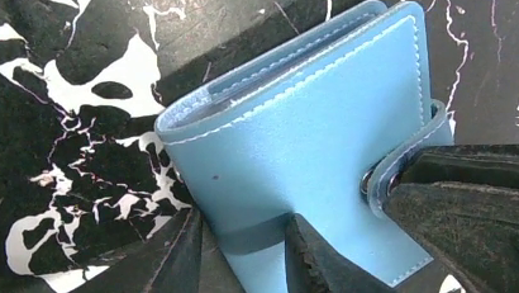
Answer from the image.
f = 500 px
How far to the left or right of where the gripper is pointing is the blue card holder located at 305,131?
Right 0.7 inches
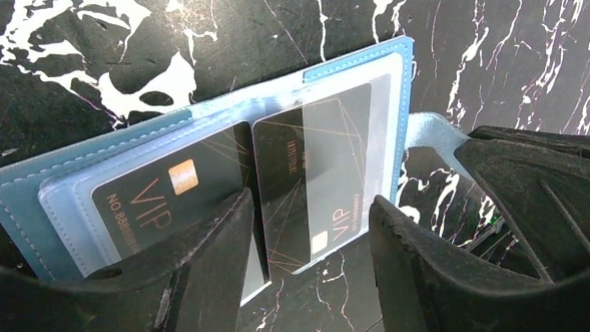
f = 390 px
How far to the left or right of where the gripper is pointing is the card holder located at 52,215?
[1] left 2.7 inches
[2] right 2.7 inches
[1]
